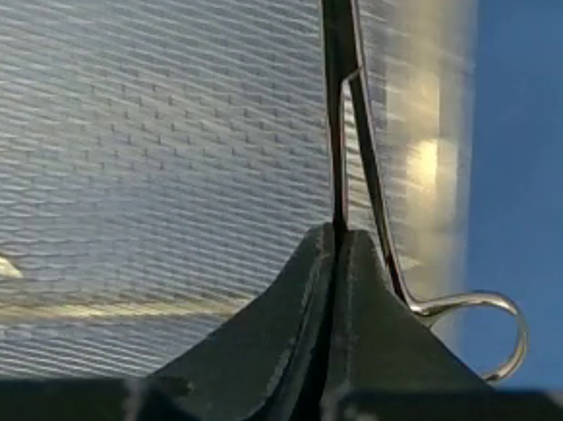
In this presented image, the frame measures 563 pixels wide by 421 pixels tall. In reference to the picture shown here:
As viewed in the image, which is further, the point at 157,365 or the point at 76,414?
the point at 157,365

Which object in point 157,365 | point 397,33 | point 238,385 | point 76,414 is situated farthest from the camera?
point 157,365

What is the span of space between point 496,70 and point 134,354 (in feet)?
0.565

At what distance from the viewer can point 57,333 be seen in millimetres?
303

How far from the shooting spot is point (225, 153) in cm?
26.9

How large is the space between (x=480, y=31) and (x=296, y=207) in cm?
9.0

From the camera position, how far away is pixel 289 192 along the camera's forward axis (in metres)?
0.274

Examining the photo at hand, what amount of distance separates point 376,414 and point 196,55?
23.2 cm

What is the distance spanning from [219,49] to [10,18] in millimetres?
67

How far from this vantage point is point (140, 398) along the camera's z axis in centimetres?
3.6

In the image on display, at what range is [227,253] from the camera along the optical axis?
0.286 m

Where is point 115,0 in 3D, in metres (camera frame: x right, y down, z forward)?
(-0.053, -0.068, 0.249)

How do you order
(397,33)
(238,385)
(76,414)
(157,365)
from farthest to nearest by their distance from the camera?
(157,365), (397,33), (238,385), (76,414)

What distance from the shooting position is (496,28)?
0.246 meters

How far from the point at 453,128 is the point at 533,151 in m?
0.031

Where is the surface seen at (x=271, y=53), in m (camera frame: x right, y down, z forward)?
(-0.003, -0.053, 0.253)

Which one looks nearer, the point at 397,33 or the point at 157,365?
the point at 397,33

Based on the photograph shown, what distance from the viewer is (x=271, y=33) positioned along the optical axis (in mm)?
250

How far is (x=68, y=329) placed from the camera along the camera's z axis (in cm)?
30.2

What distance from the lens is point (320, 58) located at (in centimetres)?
25.3

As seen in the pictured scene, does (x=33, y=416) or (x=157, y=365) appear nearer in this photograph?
(x=33, y=416)

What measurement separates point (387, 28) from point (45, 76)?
115 millimetres

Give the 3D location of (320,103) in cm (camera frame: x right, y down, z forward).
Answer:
(1.3, -3.7, 25.9)
